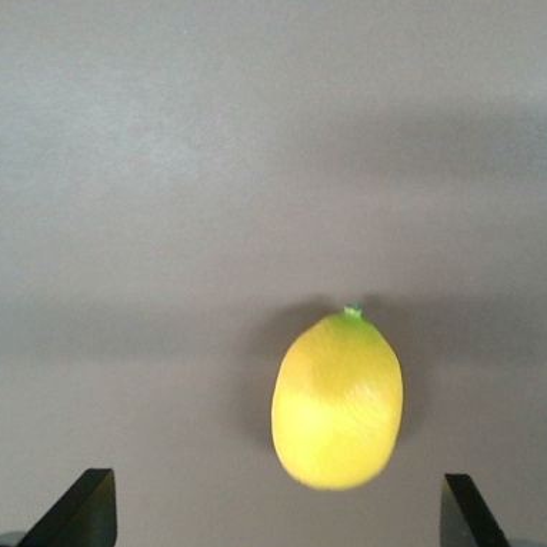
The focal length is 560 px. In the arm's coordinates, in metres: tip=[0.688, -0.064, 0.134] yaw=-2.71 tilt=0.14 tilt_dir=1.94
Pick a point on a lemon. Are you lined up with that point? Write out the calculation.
Lemon: at (336, 400)
Going straight down, the gripper lands at: (293, 381)
Offset right in the image ≈ 0.019 m
Offset up in the image ≈ -0.007 m
Image right, in the arm's axes = (cos(yaw), sin(yaw)) = (cos(-2.71), sin(-2.71)) = (-0.908, -0.418)
Image up, in the arm's axes = (-sin(yaw), cos(yaw)) = (0.418, -0.908)
Move = offset right × image right + offset up × image up = 0.019 × (-0.908, -0.418) + (-0.007) × (0.418, -0.908) = (-0.020, -0.002) m
Goal = tip + move = (0.688, -0.064) + (-0.020, -0.002) = (0.668, -0.066) m
Distance to move = √((-0.020)² + (-0.002)²) = 0.02010 m
Lined up (within 0.02 m)? 0.02010 ≥ 0.02, so no
